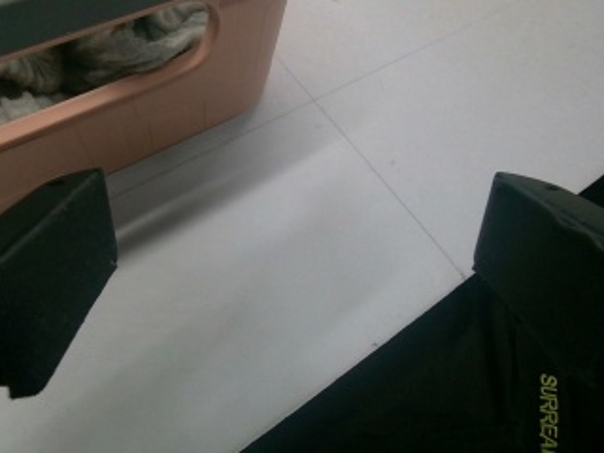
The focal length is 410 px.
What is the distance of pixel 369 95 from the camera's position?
209 mm

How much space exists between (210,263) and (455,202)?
112 mm

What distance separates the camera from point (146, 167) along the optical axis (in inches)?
6.69

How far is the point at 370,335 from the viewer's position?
15.8cm

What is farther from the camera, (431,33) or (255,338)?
(431,33)

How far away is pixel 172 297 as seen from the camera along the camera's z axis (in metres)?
0.15

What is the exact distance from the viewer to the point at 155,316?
0.15 meters

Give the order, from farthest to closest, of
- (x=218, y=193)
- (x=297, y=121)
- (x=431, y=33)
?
(x=431, y=33) → (x=297, y=121) → (x=218, y=193)

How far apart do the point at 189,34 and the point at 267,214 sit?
0.244 ft

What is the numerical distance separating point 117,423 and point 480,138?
0.20 m

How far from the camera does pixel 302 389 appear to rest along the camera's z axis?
0.476ft

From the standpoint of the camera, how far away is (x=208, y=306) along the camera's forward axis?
0.15 meters

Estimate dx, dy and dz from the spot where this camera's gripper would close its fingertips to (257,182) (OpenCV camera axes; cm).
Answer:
(-1.5, -1.5, 6.9)

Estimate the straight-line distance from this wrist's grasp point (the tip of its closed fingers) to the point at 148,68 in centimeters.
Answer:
6.3

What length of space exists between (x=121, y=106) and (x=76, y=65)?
0.058ft

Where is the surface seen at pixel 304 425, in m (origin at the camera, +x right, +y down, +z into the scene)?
(0.001, 0.068, 0.141)

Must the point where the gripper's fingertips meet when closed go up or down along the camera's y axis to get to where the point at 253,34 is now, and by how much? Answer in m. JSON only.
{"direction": "up", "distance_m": 0.062}

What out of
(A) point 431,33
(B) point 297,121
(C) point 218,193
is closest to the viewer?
(C) point 218,193

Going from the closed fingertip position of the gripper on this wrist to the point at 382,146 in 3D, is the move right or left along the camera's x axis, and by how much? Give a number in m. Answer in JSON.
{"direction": "right", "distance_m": 0.042}

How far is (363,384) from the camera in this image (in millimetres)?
151

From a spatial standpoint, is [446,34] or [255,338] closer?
[255,338]

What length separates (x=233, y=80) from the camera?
15.9 cm

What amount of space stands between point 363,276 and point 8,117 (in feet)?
0.44

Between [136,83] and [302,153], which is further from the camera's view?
[302,153]

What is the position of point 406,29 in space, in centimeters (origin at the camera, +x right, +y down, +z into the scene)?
(5.8, -11.1, 23.4)

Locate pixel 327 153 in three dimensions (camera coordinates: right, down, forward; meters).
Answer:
(0.011, -0.033, 0.190)

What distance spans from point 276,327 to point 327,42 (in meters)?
0.15
